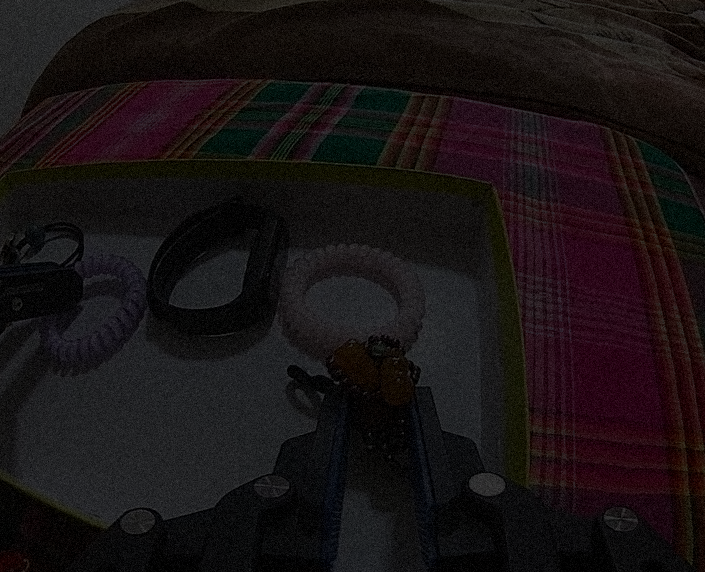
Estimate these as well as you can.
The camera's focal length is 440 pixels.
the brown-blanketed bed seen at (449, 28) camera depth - 0.625 meters
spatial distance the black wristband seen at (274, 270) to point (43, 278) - 0.098 meters
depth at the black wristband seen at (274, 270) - 0.163 meters
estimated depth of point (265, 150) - 0.251 meters
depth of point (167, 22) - 0.649 meters
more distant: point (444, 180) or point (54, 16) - point (54, 16)
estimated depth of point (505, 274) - 0.142 meters
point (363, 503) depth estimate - 0.119 meters
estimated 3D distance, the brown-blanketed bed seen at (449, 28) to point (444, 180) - 0.604 meters
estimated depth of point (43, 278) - 0.145 meters
